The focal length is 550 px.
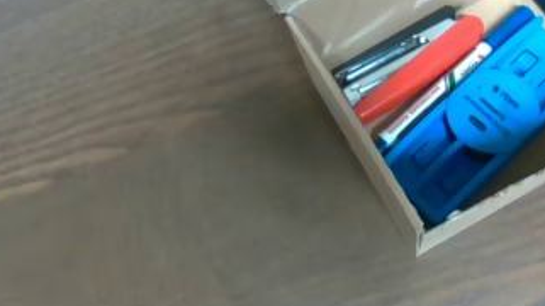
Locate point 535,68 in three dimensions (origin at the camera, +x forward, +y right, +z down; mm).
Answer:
(336, 166, -53)

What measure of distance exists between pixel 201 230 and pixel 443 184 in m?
0.162

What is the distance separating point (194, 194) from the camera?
1.261 ft

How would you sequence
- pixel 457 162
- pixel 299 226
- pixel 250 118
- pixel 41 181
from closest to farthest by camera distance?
pixel 457 162 < pixel 299 226 < pixel 250 118 < pixel 41 181

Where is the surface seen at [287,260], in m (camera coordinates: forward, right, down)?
(0.355, 0.011, 0.069)

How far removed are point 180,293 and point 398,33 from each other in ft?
0.739

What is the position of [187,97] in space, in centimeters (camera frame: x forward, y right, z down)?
(40.8, -6.1, -4.0)

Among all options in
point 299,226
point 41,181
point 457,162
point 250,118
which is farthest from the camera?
point 41,181

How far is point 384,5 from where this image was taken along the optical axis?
330 mm

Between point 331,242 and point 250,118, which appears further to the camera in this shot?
point 250,118

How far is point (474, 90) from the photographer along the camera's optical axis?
334mm

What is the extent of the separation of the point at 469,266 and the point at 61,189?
28.9 cm

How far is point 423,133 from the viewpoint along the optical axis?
13.50 inches

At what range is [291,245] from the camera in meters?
0.357

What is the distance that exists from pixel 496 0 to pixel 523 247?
0.169 m

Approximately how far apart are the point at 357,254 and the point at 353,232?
0.014 meters

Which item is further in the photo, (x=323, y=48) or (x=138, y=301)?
(x=138, y=301)

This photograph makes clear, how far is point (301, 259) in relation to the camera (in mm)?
353

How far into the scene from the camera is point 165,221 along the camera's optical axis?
38.4 centimetres

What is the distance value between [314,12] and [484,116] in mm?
121

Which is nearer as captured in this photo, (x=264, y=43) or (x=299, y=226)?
(x=299, y=226)

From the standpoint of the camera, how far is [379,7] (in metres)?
0.330

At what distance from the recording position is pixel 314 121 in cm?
37.8
